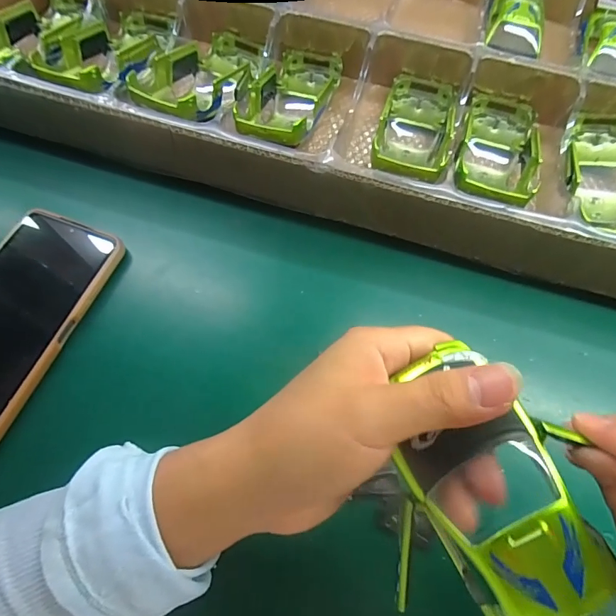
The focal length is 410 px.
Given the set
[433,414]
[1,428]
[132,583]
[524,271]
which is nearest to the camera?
[433,414]

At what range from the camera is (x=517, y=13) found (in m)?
0.35

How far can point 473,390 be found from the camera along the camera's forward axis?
0.434 feet

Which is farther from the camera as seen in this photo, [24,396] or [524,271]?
[524,271]

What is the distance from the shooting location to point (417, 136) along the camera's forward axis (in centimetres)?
33.7

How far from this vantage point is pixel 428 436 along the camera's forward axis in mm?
150

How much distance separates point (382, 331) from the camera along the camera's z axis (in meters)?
0.17

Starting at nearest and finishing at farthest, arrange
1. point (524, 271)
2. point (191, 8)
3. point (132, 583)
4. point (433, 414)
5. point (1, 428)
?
point (433, 414)
point (132, 583)
point (1, 428)
point (524, 271)
point (191, 8)

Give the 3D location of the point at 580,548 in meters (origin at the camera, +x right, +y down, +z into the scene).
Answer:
(0.088, 0.077, 0.131)

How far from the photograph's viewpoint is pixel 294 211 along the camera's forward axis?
30.7 cm

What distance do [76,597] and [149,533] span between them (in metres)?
0.04

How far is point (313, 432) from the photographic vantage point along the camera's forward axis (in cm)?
13.5

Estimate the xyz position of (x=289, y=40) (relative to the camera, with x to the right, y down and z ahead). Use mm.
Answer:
(-16, -231, 350)

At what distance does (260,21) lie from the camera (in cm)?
34.6

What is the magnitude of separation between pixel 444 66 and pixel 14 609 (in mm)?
421

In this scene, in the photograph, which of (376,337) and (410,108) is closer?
(376,337)

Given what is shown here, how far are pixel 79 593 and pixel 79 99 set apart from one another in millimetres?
297

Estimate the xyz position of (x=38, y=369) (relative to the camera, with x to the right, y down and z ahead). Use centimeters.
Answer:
(-16.6, 3.8, 25.0)

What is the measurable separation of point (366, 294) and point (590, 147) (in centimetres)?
22.6

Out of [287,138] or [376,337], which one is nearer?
[376,337]

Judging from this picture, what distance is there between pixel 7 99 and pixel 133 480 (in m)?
0.31

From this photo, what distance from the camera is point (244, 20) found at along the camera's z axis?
13.91 inches
